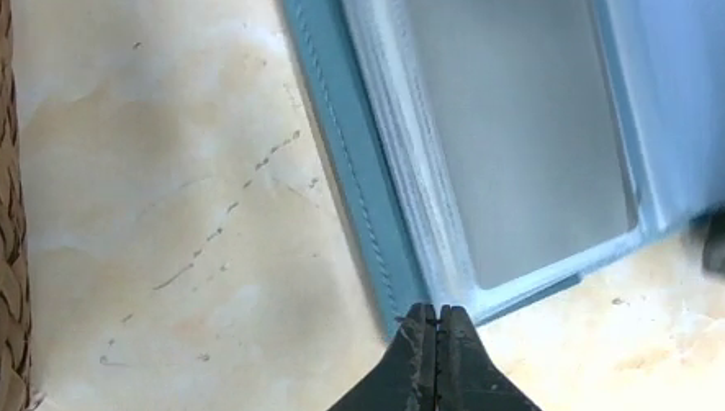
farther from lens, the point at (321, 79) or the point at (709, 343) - the point at (709, 343)
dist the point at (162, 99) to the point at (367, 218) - 5.5 cm
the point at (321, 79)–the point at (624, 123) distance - 8.6 cm
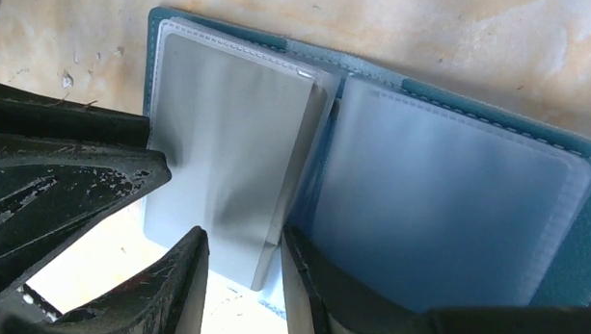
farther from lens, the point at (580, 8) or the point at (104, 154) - the point at (104, 154)
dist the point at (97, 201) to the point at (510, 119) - 12.3 cm
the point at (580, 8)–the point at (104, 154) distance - 12.9 cm
